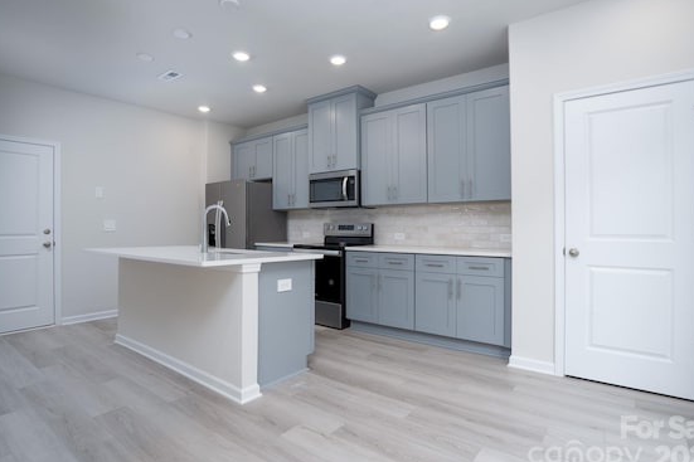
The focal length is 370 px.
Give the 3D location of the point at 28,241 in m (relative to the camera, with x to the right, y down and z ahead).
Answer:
(-3.43, 0.10, 4.03)

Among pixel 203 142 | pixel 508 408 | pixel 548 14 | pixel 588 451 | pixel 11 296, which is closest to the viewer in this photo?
pixel 588 451

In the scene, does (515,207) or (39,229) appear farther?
(39,229)

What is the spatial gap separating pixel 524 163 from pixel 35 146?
16.2ft

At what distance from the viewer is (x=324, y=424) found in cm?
210

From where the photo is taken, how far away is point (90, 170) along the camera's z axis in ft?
14.7

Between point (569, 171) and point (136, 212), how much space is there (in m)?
4.90

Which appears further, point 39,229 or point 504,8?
point 39,229

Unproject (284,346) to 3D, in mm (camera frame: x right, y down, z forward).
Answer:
(-452, 828, 2705)

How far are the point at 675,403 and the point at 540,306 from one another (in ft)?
2.97

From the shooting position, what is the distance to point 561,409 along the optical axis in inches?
89.5

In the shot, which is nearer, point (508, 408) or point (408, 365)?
point (508, 408)

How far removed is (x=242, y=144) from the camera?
5.67 m

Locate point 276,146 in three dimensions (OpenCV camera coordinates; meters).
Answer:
(-0.99, -1.19, 5.20)

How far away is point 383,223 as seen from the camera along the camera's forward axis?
4541mm

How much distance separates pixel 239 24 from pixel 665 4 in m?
2.93

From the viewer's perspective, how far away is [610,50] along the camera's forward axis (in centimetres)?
253

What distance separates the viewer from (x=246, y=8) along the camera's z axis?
8.74 feet

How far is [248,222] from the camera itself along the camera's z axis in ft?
16.3

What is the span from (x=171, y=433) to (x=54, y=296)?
10.6 ft

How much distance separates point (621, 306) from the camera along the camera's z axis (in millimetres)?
2567

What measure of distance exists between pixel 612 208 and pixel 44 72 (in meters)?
5.28

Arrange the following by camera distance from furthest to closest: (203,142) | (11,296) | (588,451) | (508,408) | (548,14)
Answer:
(203,142) > (11,296) > (548,14) > (508,408) > (588,451)
